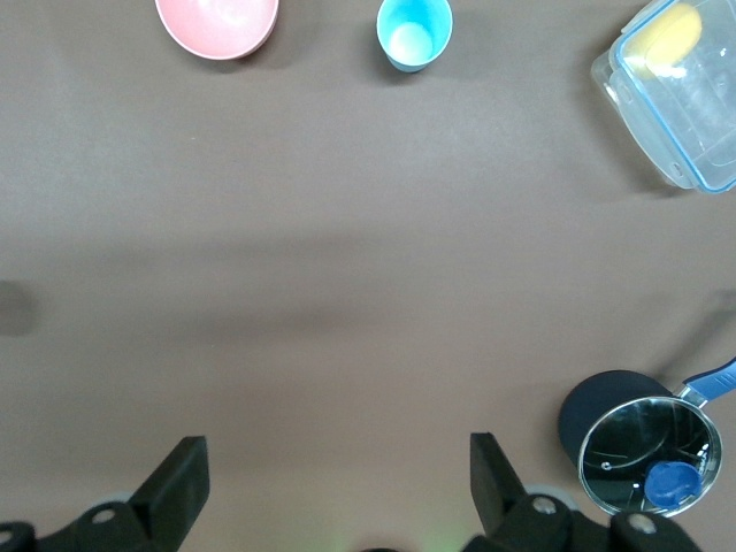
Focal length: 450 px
Of the two, the surface at (613,53) and the surface at (683,245), which is closest to the camera?
The surface at (613,53).
Could you estimate how far the surface at (248,147) is from the camera?
55.9 cm.
Estimate the distance that separates the surface at (282,79) and the surface at (248,147).
9.2 cm.
